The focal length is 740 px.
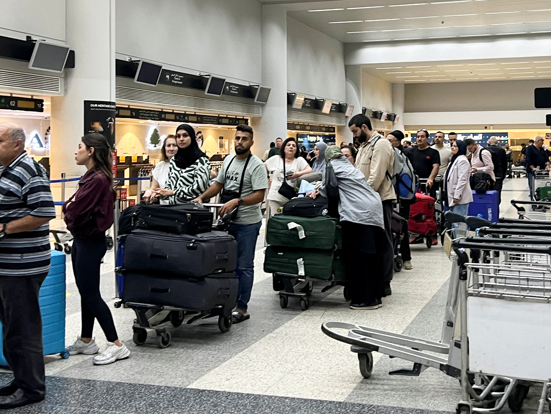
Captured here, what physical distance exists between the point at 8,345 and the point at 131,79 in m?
11.9

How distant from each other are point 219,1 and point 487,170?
9.85 meters

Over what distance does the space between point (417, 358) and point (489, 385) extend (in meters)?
0.60

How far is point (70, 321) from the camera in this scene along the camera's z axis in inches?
251

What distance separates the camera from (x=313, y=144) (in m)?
23.7

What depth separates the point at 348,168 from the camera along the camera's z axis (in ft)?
21.5

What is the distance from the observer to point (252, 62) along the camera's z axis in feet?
70.7

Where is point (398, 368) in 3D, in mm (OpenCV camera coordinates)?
(793, 1036, 4787)

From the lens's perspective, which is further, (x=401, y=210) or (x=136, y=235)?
(x=401, y=210)

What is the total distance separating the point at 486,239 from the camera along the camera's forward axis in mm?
3796

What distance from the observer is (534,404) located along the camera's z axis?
162 inches

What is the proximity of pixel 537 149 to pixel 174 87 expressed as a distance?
10416 mm

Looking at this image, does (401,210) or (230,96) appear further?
(230,96)

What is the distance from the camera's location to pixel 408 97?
40.6 meters

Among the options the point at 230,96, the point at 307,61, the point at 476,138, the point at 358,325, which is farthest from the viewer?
the point at 476,138

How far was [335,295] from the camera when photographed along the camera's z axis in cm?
751

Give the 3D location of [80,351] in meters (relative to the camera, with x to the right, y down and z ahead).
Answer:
(-1.40, 1.03, 5.30)

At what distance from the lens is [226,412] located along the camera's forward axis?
4044 millimetres

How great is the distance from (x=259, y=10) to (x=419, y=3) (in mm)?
4764

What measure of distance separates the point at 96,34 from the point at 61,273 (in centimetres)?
905

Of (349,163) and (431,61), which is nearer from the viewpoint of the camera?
(349,163)

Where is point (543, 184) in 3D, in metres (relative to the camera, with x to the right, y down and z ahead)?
(9.21, -0.80, 25.42)

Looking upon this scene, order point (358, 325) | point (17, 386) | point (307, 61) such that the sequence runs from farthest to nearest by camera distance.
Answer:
point (307, 61) → point (358, 325) → point (17, 386)
